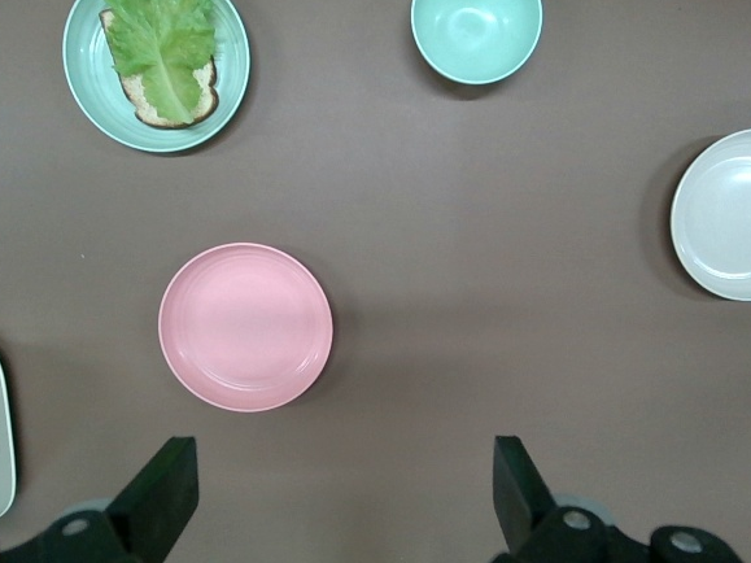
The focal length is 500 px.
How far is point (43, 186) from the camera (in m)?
0.575
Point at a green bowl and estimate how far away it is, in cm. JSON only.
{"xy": [476, 4], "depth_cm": 53.8}
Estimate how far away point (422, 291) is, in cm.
59.7
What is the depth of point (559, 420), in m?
0.618
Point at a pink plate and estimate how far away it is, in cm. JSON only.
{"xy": [243, 315], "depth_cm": 59.4}
